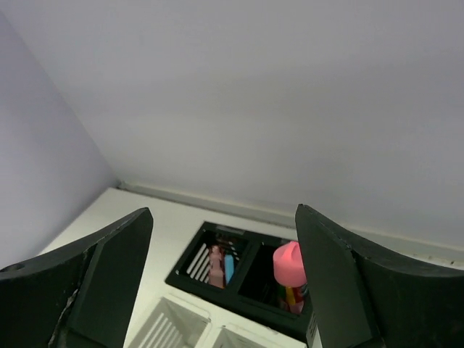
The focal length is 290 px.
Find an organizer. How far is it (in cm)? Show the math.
Location: (249, 295)
Edges: (237, 313), (270, 236)
Size in the image = sqrt((270 - 237)**2 + (313 - 236)**2) = 84 px
Physical size ~ 10.4 cm
Distance = focal length * physical size / size in the image = 290 * 10.4 / 84 = 35.9 cm
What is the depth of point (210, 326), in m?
0.30
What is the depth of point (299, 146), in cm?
46.5
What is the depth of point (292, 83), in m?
0.40
